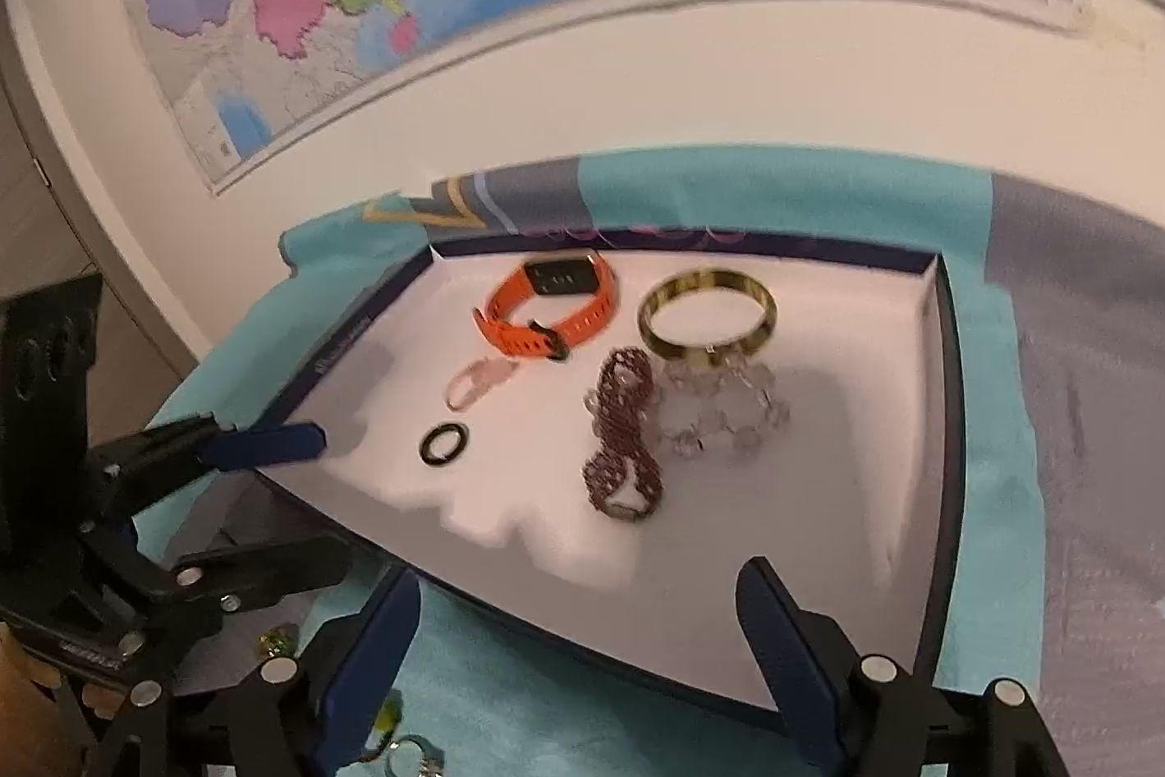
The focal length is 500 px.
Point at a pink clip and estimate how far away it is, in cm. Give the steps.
Position in the image: (482, 374)
Edges: (446, 402), (507, 358)
Size in pixels = √((507 - 446)² + (402 - 358)²) = 75 px
True size ≈ 3.6 cm
Distance = focal length · true size / size in pixels = 500 · 3.6 / 75 = 24.0 cm
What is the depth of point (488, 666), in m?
0.15
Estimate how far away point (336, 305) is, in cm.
37.9
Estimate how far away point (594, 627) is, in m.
0.14
